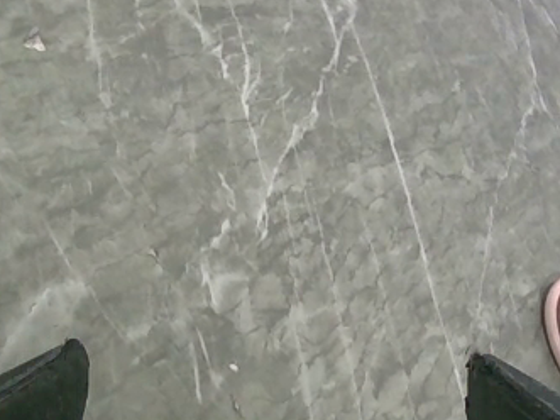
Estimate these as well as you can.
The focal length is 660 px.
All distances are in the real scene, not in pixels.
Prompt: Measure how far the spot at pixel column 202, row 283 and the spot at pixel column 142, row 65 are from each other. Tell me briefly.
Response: Roughly 10.9cm.

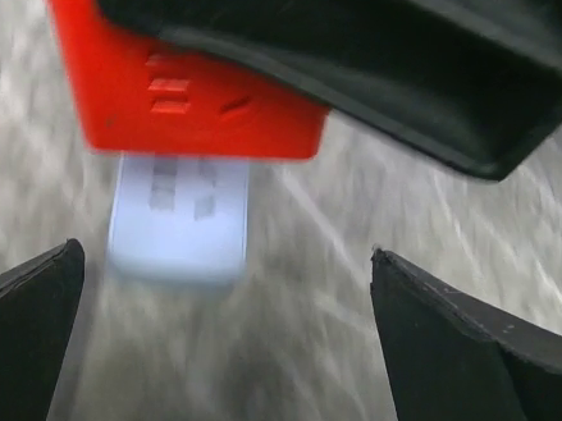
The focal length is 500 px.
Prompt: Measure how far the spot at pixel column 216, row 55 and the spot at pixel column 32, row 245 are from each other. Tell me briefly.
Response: Roughly 11.3cm.

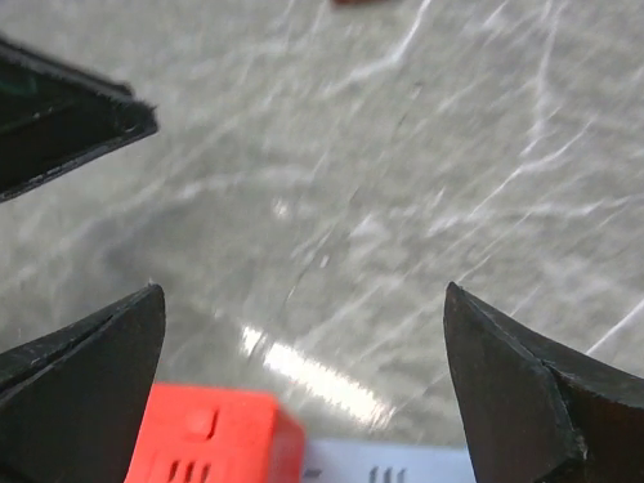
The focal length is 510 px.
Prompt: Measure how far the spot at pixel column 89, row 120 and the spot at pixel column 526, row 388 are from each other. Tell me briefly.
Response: Roughly 19.3cm.

